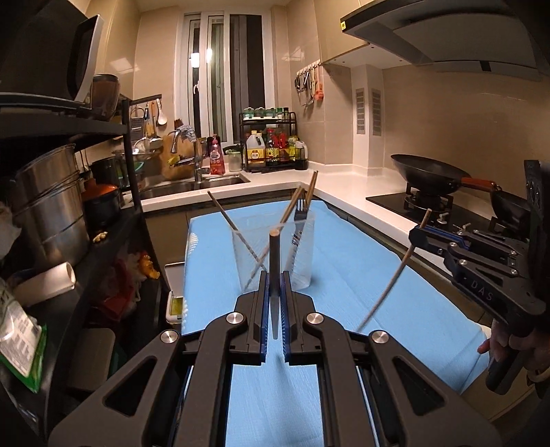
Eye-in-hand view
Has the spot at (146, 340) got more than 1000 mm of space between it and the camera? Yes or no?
No
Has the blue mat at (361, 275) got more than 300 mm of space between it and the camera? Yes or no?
Yes
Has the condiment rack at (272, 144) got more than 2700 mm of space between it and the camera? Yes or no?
No
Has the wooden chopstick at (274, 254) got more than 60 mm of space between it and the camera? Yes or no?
Yes
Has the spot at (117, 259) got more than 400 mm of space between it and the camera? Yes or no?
Yes
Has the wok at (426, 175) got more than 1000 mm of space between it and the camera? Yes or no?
No
